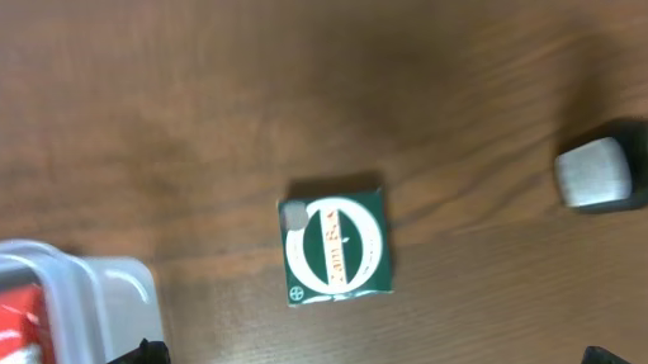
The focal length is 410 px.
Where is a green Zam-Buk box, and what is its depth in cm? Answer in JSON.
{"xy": [332, 226], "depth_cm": 24.1}
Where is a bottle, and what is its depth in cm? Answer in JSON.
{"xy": [623, 164], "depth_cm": 21.2}
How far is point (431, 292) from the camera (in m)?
0.270
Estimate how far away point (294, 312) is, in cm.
26.5
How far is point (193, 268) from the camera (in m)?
0.262
